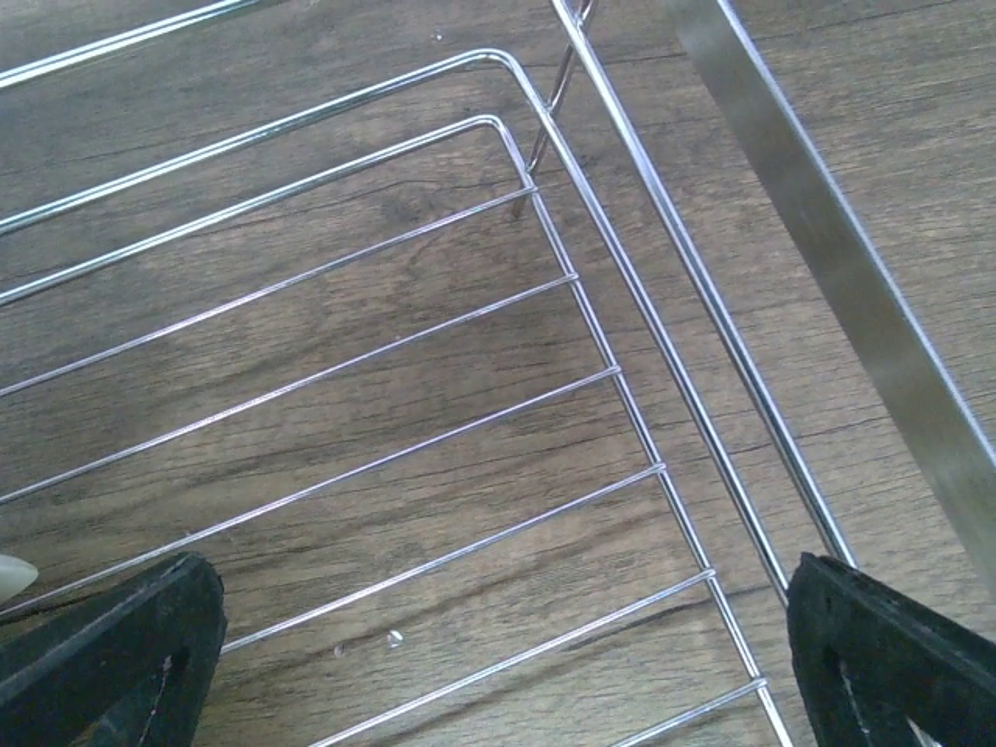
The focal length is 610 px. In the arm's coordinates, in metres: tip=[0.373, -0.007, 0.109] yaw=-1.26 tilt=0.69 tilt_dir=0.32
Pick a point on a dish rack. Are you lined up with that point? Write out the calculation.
Dish rack: pixel (724, 55)
Going straight down, the gripper lands at: (506, 563)
Error right in the picture ≈ 0.035 m
Error up in the picture ≈ 0.083 m
Picture right, in the arm's axes = (cos(yaw), sin(yaw)) = (cos(-1.26), sin(-1.26)) = (0.306, -0.952)
Picture up, in the arm's axes = (-sin(yaw), cos(yaw)) = (0.952, 0.306)
Move = error right × picture right + error up × picture up = 0.035 × (0.306, -0.952) + 0.083 × (0.952, 0.306) = (0.090, -0.008) m
New position = tip + move = (0.373, -0.007) + (0.090, -0.008) = (0.463, -0.015) m
Distance to move = √(0.090² + (-0.008)²) = 0.090 m
Lined up (within 0.02 m)? 0.090 ≥ 0.02, so no
